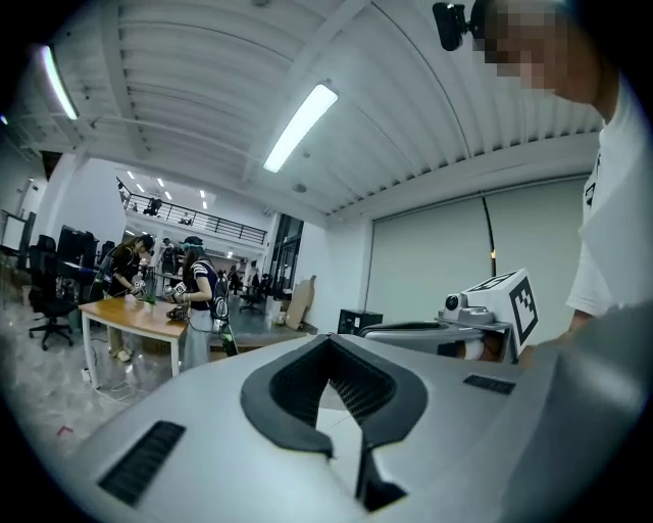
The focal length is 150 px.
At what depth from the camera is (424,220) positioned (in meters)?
2.079

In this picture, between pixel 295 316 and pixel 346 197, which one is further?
pixel 295 316

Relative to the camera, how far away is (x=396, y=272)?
229.2cm

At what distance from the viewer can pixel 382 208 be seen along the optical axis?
8.056 ft

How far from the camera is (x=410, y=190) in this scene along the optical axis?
200.6cm

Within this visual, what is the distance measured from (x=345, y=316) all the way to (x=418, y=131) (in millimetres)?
2369

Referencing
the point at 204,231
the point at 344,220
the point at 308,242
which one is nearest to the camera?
the point at 344,220

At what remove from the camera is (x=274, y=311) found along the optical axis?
393.9 cm

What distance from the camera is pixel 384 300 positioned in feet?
7.673

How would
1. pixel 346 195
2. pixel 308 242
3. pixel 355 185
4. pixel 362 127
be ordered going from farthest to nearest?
pixel 308 242, pixel 346 195, pixel 355 185, pixel 362 127

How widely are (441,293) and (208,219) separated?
884.2 centimetres

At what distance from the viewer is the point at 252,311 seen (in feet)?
13.957

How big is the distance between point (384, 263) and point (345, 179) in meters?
1.513

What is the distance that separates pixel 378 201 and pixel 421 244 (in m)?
1.031

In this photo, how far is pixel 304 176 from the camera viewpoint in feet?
7.513

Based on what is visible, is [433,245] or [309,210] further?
[309,210]

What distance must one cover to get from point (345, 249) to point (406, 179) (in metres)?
1.678

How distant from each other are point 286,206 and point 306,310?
8.020ft

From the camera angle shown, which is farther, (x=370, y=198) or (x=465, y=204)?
(x=370, y=198)

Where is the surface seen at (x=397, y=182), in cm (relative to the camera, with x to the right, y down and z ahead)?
(108.9, -123.7, 213.5)

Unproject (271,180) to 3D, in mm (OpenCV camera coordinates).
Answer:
(-981, -1425, 2434)

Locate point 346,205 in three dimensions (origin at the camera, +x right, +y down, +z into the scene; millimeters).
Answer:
(385, -1150, 3067)

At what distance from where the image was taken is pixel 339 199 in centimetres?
288.0
